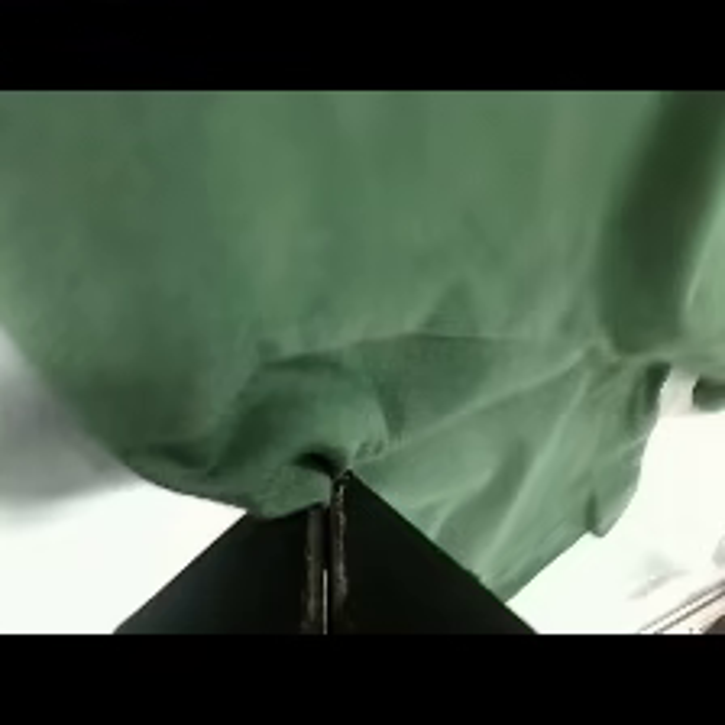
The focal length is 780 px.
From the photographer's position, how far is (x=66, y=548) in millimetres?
153

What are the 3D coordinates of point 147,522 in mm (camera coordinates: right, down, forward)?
(-40, 31, 163)

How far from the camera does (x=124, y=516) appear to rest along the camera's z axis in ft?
0.52

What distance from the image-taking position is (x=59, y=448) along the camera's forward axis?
139 millimetres

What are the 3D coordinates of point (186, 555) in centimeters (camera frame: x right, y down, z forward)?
(-3.4, 4.1, 17.6)

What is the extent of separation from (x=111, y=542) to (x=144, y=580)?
1.8 cm

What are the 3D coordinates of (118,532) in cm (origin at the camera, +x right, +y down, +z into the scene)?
(-4.5, 3.2, 15.9)

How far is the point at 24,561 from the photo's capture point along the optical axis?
0.15m

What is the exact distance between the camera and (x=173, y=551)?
173mm

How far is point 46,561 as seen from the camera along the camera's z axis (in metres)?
0.15

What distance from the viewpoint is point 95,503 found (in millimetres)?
151

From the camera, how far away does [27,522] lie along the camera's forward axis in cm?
14.4

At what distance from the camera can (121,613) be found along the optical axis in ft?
0.57
